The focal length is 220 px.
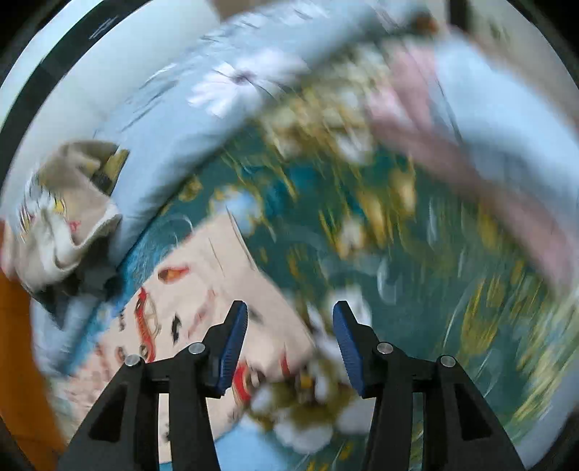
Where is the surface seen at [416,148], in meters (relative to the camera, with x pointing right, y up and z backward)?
(0.135, 0.105, -0.190)

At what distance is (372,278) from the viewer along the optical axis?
17.6 cm

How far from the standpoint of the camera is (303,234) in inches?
8.24

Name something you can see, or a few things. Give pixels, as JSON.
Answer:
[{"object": "crumpled beige garment", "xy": [62, 214]}]

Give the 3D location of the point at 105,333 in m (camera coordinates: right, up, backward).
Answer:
(-0.329, -0.153, -0.277)

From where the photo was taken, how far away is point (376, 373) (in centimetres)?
6.5

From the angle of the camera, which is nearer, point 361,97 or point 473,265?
point 473,265

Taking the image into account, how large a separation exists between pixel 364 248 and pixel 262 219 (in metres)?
0.108

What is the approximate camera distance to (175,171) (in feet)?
0.974

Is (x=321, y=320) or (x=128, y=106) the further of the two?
(x=128, y=106)

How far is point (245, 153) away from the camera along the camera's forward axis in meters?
0.277

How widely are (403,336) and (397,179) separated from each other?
146 mm

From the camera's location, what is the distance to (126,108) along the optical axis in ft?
2.021

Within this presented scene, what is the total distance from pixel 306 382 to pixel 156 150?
0.372 metres

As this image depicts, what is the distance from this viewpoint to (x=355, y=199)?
0.203 meters

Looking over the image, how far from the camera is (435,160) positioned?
0.587 feet

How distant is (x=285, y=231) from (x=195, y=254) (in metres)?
0.113

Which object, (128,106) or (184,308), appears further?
(128,106)
